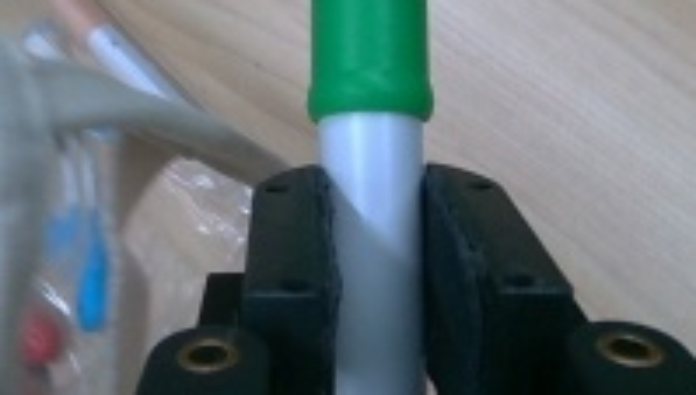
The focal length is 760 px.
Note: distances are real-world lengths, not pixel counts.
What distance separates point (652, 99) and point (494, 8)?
71mm

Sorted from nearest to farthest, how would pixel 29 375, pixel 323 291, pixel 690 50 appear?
pixel 323 291, pixel 29 375, pixel 690 50

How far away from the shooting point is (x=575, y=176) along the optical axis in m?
0.291

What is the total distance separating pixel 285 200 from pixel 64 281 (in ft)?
0.707

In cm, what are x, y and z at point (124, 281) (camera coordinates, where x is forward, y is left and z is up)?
(28.8, 8.6, -3.2)

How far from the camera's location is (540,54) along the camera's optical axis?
30.6 cm

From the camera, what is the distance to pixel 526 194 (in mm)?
290

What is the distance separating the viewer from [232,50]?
0.315m

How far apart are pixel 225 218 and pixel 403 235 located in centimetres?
19.7

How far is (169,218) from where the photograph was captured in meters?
0.294

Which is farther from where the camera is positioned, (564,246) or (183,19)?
(183,19)

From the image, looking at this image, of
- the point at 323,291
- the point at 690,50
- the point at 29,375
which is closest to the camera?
the point at 323,291

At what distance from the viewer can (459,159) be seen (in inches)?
11.62

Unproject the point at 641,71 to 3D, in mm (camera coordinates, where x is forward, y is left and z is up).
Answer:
(301, -114, 49)

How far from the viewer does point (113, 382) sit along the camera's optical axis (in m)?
0.278

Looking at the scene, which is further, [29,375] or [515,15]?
[515,15]

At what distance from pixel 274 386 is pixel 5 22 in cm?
30.4

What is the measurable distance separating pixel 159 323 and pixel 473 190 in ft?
0.689

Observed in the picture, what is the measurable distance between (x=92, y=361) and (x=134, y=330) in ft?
0.063

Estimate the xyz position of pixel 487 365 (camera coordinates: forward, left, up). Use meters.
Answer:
(0.076, -0.014, -0.016)

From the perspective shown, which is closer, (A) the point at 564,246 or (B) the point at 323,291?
(B) the point at 323,291

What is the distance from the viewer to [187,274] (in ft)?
0.945

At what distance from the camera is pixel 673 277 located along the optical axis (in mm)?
278
